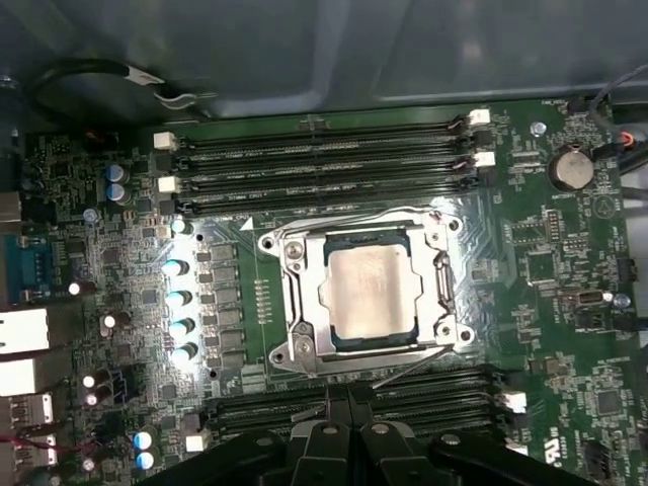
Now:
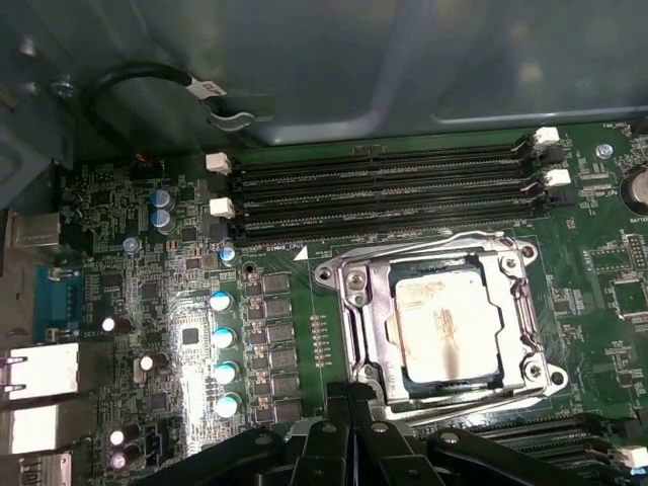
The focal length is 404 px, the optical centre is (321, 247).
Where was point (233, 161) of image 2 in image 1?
[180, 139]
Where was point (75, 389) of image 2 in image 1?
[47, 346]
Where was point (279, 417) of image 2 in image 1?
[226, 365]
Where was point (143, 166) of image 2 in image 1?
[96, 142]
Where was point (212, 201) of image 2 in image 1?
[160, 180]
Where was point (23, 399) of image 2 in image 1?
[4, 354]
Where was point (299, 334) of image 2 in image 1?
[244, 296]
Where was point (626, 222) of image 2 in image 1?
[548, 198]
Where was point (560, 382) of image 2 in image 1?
[467, 339]
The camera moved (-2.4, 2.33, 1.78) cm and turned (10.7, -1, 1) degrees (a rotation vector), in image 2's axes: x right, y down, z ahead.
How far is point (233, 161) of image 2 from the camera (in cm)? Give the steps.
In image 1: (180, 139)
Lens distortion: small
With the camera's turn undone = (180, 139) rotated by (-10.7, 1, -1) degrees = (191, 220)
Disparity in y = 220 − 161 = 59 px
Pixels from centre = 220 − 247 = -27 px
Depth = (focal length × move down − pixels from centre × move ahead) ÷ disparity = (404 × 2.33 − (-27) × 1.78) ÷ 59 = (941.32 − (-48.06)) ÷ 59 = 989.38 ÷ 59 = 16.8 cm
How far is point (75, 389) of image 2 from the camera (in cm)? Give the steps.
In image 1: (47, 346)
Lens distortion: small
With the camera's turn undone = (47, 346) rotated by (-10.7, 1, -1) degrees = (42, 434)
Disparity in y = 434 − 389 = 45 px
Pixels from centre = 434 − 247 = 187 px
Depth = (focal length × move down − pixels from centre × move ahead) ÷ disparity = (404 × 2.33 − 187 × 1.78) ÷ 45 = (941.32 − 332.86) ÷ 45 = 608.46 ÷ 45 = 13.5 cm
